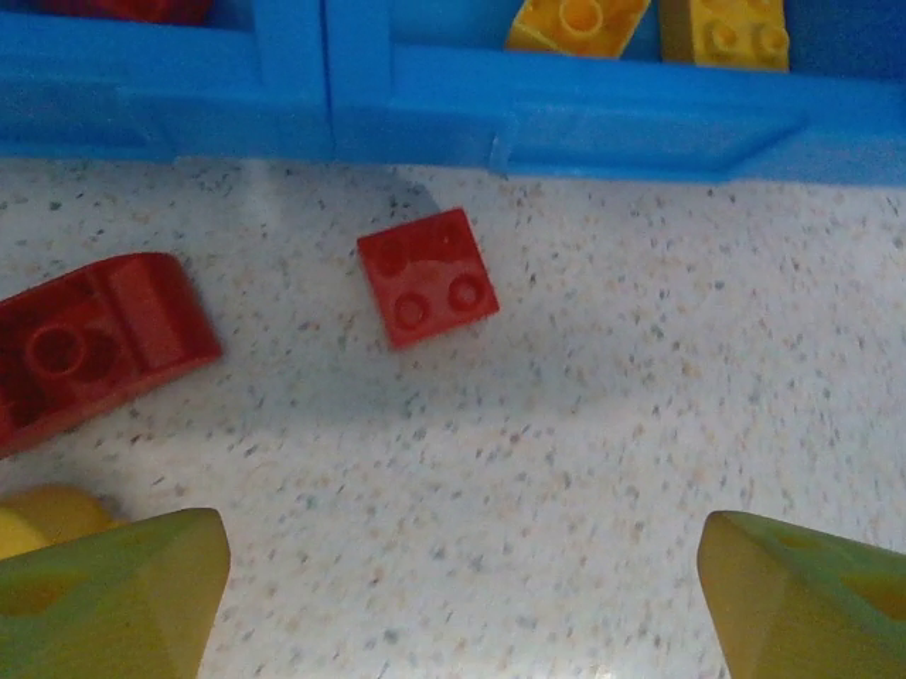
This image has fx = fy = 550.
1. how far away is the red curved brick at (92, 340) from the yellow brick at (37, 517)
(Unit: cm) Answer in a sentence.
The distance of the yellow brick at (37, 517) from the red curved brick at (92, 340) is about 4.2 cm.
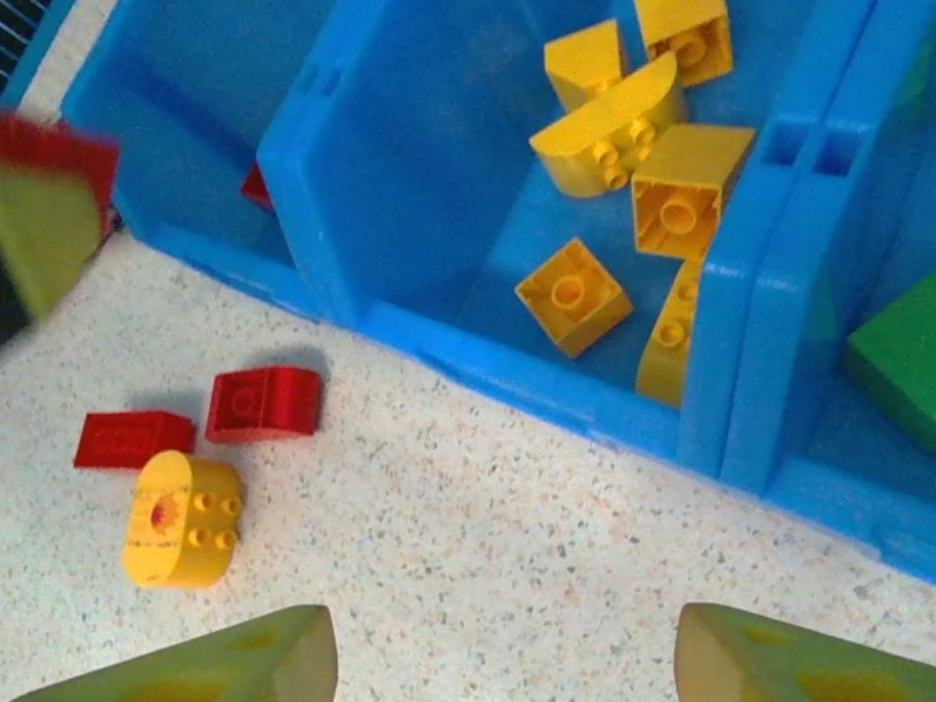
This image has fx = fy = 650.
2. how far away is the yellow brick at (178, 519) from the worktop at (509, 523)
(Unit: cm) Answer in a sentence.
The distance of the worktop from the yellow brick is about 15.4 cm.
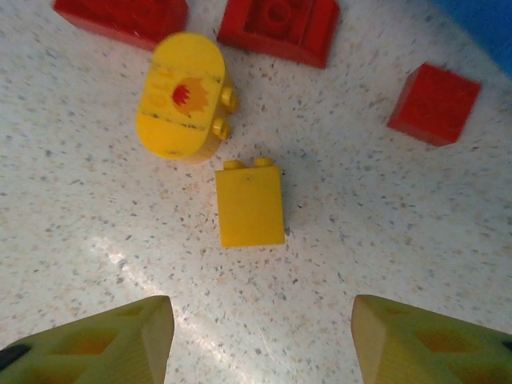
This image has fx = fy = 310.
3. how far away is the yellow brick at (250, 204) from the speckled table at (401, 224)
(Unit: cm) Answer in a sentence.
The distance of the speckled table from the yellow brick is about 9.0 cm.
